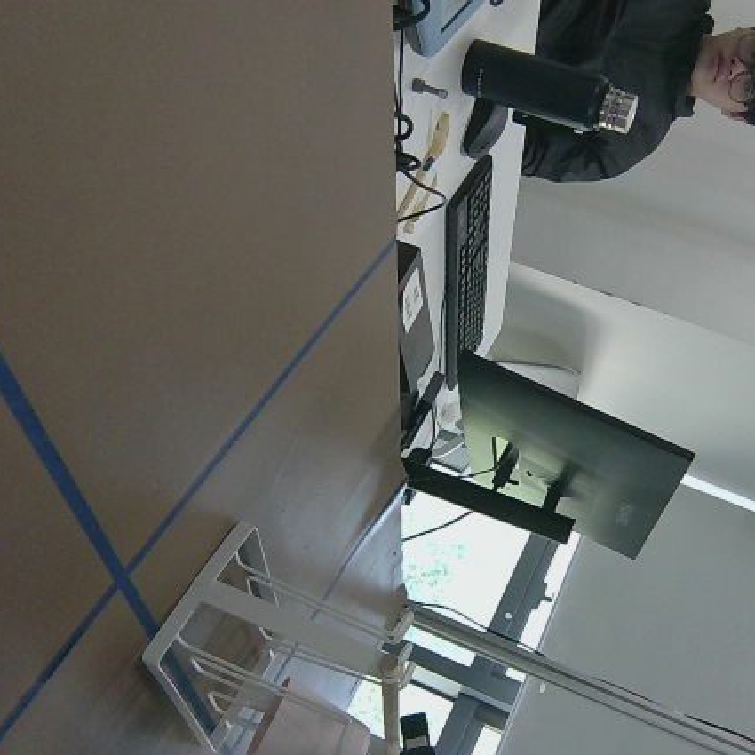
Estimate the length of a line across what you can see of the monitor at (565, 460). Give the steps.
True size ≈ 31.3 cm
Endpoints: (462, 412), (665, 507)
Apparent size = √((665 - 462)² + (507 - 412)²) = 224 px
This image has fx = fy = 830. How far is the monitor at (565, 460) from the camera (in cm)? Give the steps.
Depth = focal length × true size / apparent size = 830 × 31.3 / 224 = 116.0 cm
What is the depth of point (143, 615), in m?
0.585
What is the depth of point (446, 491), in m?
1.241
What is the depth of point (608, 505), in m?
1.227
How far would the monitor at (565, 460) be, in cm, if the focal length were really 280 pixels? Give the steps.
Depth = focal length × true size / apparent size = 280 × 31.3 / 224 = 39.1 cm
